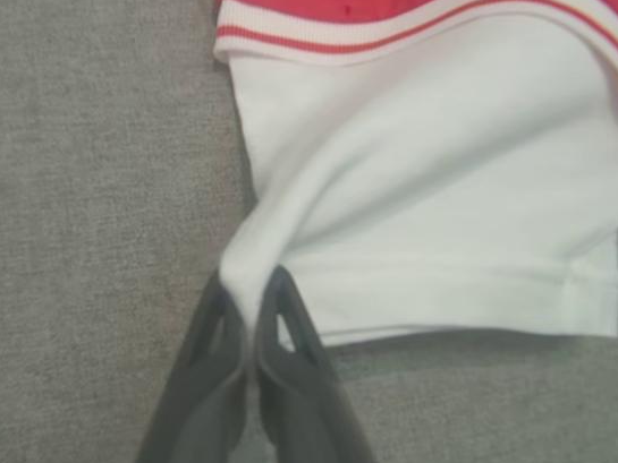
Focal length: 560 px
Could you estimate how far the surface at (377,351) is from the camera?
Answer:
Roughly 14.2 centimetres from the viewpoint.
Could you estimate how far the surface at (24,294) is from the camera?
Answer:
Roughly 12.6 centimetres from the viewpoint.
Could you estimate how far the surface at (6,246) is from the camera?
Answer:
Roughly 12.9 centimetres from the viewpoint.
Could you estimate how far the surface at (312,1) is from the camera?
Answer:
Roughly 16.5 centimetres from the viewpoint.
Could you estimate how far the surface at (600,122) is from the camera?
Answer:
Roughly 15.6 centimetres from the viewpoint.
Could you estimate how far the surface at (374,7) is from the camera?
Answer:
Roughly 16.9 centimetres from the viewpoint.
